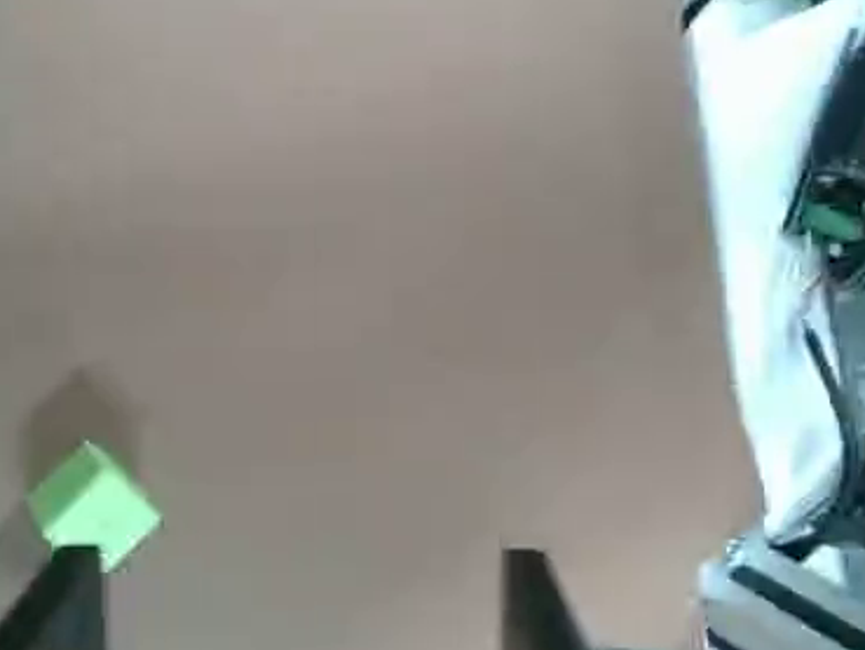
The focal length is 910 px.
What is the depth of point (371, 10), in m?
0.23
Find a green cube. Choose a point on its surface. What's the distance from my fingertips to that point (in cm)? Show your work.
Where the fingertips would meet: pixel (307, 580), depth ≈ 15.6 cm
Green cube: pixel (94, 503), depth ≈ 19.5 cm
Forward = object depth - fingertip depth = 19.5 - 15.6 = 3.9 cm
Right of the fingertips ≈ -4.8 cm
Down from the fingertips ≈ -0.4 cm
Distance = √(forward² + right² + down²) = √(3.9² + (-4.8)² + (-0.4)²) = 6.2 cm
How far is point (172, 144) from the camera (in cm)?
21.3
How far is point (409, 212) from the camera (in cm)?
25.0
